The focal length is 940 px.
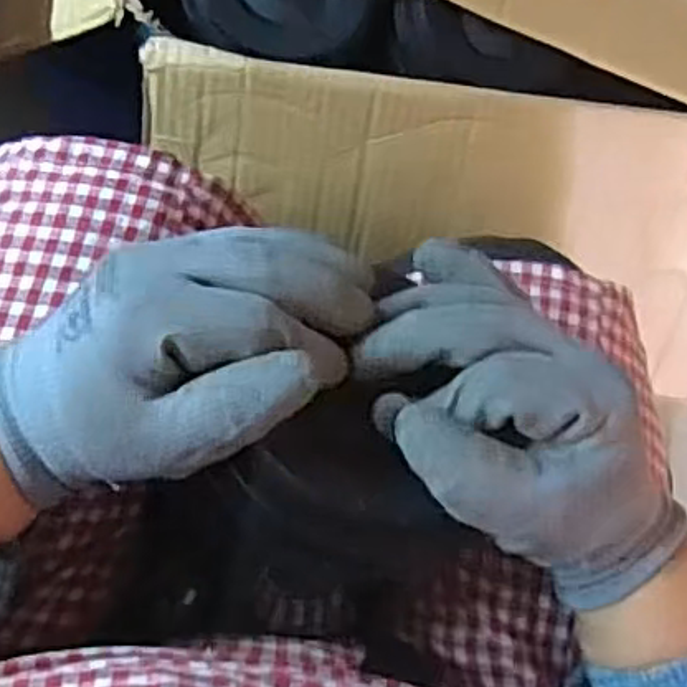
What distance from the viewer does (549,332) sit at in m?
0.344

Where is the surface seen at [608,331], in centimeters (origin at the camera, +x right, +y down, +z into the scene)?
(12.5, -0.6, 44.6)

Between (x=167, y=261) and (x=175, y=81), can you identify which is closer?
(x=167, y=261)

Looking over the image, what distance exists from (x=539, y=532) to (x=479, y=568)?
9.1 cm

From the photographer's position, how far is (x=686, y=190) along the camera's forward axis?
0.608 m

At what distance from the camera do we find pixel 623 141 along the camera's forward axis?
0.585 m

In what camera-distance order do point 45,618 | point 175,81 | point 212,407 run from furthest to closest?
point 175,81
point 45,618
point 212,407

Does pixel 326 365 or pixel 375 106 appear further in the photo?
pixel 375 106

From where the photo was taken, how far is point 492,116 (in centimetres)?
56.2

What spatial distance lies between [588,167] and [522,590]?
0.961ft

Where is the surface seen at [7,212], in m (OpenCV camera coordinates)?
(-0.142, -0.056, 0.397)

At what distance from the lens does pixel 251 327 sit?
1.019 ft

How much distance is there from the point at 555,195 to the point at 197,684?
1.360ft

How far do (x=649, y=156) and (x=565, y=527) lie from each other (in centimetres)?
33.8

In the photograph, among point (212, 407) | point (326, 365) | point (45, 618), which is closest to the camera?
point (212, 407)

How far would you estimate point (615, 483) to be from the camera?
0.339 meters

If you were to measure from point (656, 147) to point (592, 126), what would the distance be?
46 millimetres

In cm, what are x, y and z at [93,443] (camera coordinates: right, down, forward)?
(-8.2, 3.3, 31.2)

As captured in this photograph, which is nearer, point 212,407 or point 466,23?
point 212,407

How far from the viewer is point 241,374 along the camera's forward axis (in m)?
0.304

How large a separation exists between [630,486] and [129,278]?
0.630ft

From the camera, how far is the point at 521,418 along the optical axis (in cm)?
33.1

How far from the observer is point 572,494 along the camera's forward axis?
328 mm
